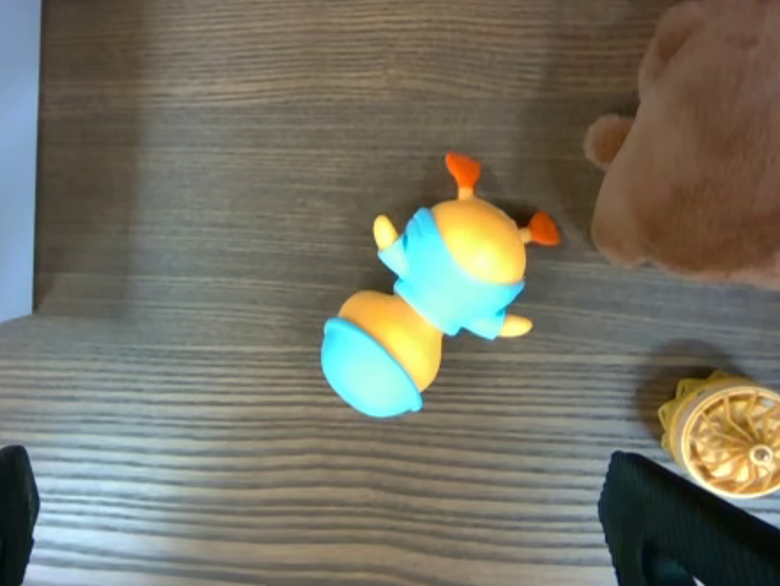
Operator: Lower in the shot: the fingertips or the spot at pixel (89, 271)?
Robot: The fingertips.
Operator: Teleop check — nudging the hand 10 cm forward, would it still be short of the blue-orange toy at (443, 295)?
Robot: Yes.
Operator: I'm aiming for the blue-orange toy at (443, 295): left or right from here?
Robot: Right.
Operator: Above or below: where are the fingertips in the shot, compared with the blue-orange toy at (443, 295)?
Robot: Below.
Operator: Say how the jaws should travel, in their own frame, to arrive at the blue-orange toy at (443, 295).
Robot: 4.8 cm right, then 3.6 cm down, then 13.5 cm forward.
